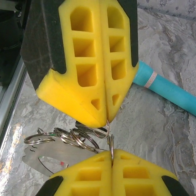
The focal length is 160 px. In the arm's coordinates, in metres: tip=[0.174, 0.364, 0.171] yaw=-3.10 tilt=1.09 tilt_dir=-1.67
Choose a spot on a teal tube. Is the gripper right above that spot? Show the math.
Teal tube: at (175, 92)
Spot straight below the gripper: (83, 189)
Offset right in the picture ≈ 0.158 m
Offset up in the picture ≈ 0.163 m
Picture right, in the arm's axes = (cos(yaw), sin(yaw)) = (cos(-3.10), sin(-3.10)) = (-0.999, -0.042)
Picture up, in the arm's axes = (-sin(yaw), cos(yaw)) = (0.042, -0.999)
Move = offset right × picture right + offset up × picture up = 0.158 × (-0.999, -0.042) + 0.163 × (0.042, -0.999) = (-0.151, -0.169) m
Goal = tip + move = (0.174, 0.364) + (-0.151, -0.169) = (0.023, 0.195) m
Length of the move = √((-0.151)² + (-0.169)²) = 0.227 m
Lined up (within 0.02 m)? 0.227 ≥ 0.02, so no
